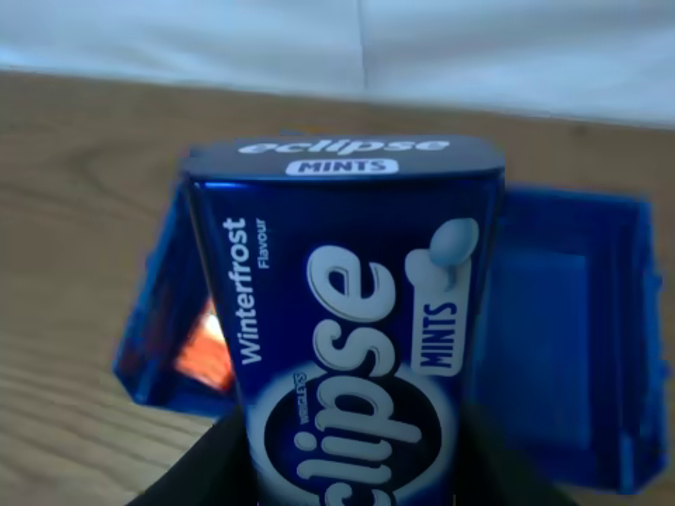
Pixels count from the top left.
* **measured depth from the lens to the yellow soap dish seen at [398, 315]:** not in view
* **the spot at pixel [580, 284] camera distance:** 33 cm
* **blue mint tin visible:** YES
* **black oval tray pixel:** black oval tray not visible
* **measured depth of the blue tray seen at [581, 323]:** 32 cm
